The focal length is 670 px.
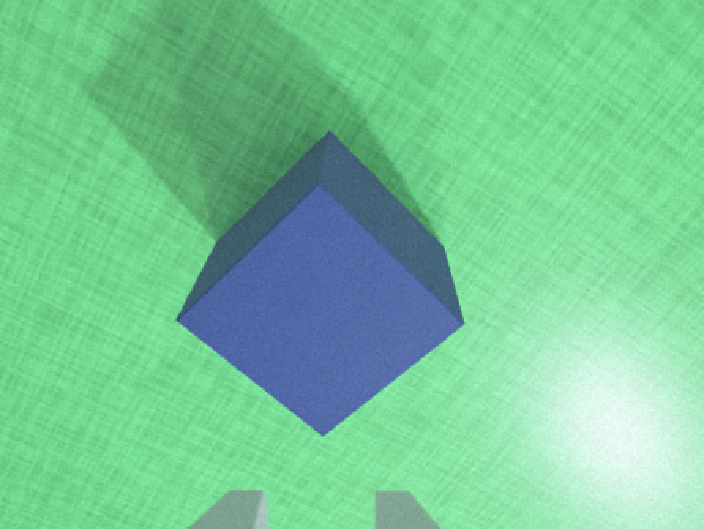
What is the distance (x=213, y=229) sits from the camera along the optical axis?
22.7 cm

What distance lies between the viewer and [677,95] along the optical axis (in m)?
0.206

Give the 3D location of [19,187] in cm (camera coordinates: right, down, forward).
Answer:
(-10.7, -2.5, 22.2)

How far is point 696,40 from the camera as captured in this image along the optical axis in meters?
0.199

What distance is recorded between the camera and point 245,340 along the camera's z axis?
18.1cm

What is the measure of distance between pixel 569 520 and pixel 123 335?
199mm

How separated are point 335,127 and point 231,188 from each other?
40 mm

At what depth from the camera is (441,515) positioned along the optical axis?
0.916 feet

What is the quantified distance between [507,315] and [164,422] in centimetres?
13.8

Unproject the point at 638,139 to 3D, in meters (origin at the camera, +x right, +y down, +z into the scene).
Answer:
(0.092, -0.040, 0.211)

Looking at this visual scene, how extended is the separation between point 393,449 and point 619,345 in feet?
0.317

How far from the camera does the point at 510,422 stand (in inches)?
10.16

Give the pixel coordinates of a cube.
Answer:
(324,289)

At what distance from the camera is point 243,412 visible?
0.258 meters

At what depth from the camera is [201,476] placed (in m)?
0.272
